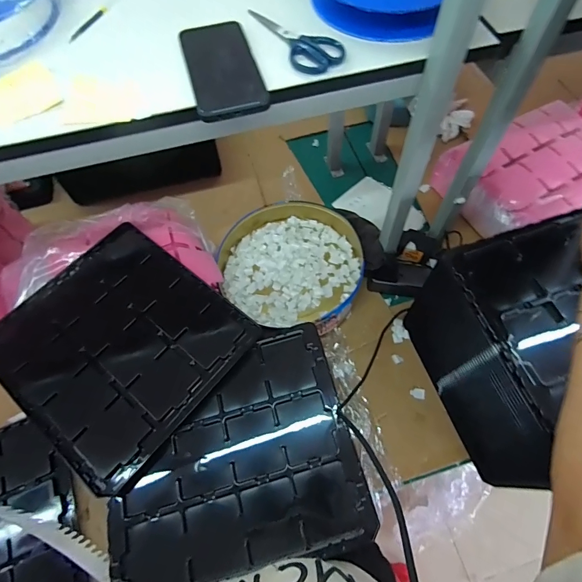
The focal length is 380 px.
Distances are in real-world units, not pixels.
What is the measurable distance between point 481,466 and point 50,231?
917 millimetres

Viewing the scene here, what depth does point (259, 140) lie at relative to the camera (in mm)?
1034

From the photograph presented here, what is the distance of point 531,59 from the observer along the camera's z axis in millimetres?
478

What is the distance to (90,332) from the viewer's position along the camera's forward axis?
2.179ft

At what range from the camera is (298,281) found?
80.6cm

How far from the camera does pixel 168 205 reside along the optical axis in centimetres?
79.4

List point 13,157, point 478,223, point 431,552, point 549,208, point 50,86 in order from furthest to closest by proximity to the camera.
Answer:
point 431,552 → point 478,223 → point 549,208 → point 50,86 → point 13,157

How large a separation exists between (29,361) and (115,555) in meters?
0.33

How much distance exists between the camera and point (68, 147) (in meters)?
0.42

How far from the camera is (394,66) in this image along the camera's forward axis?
45.6 centimetres

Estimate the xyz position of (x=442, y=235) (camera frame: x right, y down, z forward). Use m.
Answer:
(0.320, -0.117, 0.792)

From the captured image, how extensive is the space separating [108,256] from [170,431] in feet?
1.17

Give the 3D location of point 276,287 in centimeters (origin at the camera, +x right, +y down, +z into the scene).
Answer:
(-2.9, -0.8, 80.6)

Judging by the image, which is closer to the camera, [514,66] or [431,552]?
[514,66]

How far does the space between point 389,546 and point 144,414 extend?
1.00 meters

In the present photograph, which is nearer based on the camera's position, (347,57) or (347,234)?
(347,57)

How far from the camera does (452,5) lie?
1.270 feet

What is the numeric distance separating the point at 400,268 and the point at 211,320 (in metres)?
0.40

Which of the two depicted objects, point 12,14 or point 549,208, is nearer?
point 12,14

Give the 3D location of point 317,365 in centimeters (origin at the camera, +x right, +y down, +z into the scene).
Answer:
(4.5, 12.5, 64.2)

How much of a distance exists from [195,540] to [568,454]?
48.3cm

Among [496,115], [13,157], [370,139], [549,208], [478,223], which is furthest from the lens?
[370,139]

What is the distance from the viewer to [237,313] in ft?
2.23
